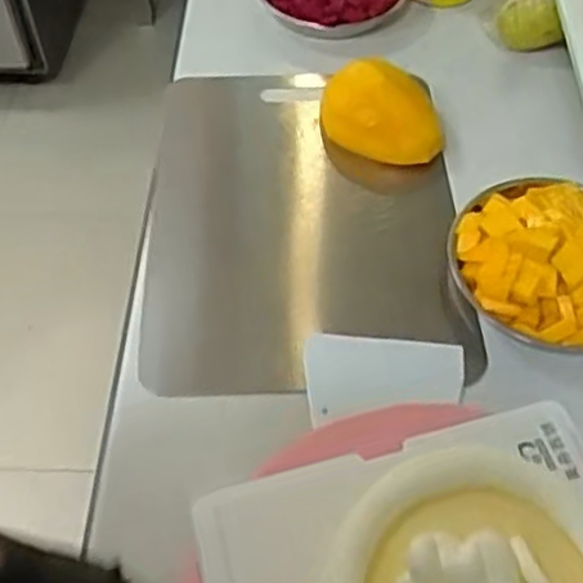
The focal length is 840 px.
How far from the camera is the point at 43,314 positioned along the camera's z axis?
196.6 centimetres

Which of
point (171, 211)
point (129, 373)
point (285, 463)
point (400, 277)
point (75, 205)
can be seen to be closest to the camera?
point (285, 463)

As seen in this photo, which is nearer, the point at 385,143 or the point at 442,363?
the point at 442,363

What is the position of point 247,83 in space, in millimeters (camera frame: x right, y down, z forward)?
(-49, -236, 925)

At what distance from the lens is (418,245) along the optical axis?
83.1 centimetres

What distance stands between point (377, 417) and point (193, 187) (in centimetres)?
51.8

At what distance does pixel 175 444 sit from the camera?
0.70 meters

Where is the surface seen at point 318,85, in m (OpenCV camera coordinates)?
(0.031, -0.233, 0.926)

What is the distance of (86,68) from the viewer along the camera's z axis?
244.8cm

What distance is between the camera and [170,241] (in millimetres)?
992

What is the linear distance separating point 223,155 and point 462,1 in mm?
360

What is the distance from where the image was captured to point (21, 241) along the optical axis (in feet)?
6.67

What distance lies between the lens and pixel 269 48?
0.98 metres

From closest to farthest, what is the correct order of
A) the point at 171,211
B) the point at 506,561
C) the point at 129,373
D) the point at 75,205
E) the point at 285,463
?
1. the point at 506,561
2. the point at 285,463
3. the point at 129,373
4. the point at 171,211
5. the point at 75,205

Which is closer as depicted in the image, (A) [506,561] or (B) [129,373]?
(A) [506,561]

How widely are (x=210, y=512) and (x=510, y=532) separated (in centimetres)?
17.5

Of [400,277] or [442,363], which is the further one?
[400,277]

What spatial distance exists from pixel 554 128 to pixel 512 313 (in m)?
0.26

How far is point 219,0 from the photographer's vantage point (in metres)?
1.07

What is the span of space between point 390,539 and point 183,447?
1.079 ft

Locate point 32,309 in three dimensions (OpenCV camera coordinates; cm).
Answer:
(-60.9, 4.0, 197.3)

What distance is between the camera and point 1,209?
2064 mm

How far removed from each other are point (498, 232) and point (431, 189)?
11.9cm
